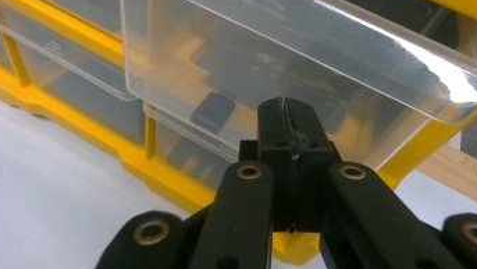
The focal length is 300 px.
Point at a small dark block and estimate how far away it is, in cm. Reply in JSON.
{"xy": [213, 112], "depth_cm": 14.9}
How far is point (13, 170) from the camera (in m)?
0.222
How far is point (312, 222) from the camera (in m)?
0.081
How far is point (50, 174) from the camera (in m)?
0.227
